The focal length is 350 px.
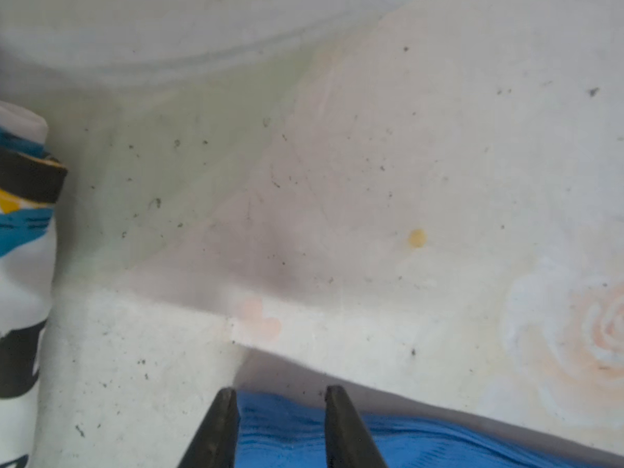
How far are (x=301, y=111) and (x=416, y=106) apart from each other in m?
0.036

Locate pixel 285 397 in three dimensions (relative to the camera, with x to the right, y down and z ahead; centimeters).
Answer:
(-1.0, 5.4, 12.7)

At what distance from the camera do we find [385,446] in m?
0.133

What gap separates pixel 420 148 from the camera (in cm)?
11.3

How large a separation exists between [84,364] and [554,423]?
172mm

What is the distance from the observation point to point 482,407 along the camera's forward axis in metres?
0.139

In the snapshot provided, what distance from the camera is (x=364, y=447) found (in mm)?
75

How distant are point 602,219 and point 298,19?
0.119 metres

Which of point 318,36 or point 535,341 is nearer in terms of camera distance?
point 318,36

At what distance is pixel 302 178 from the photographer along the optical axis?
11.0cm

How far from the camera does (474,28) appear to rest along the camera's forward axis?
10.7 cm

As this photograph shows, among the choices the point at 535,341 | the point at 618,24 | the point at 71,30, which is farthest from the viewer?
the point at 535,341

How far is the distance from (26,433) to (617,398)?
7.96 inches

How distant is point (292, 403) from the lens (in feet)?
0.420

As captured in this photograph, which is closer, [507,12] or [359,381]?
[507,12]

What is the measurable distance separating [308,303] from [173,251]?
47 millimetres

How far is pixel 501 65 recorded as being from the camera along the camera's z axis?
0.111m

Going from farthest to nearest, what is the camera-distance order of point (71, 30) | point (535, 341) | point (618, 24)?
1. point (535, 341)
2. point (618, 24)
3. point (71, 30)

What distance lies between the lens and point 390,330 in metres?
0.127

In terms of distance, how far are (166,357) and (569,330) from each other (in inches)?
5.62

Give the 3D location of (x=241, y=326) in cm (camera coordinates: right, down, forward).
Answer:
(-2.5, 2.9, 11.9)

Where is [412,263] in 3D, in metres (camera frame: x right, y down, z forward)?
(0.033, 0.009, 0.122)
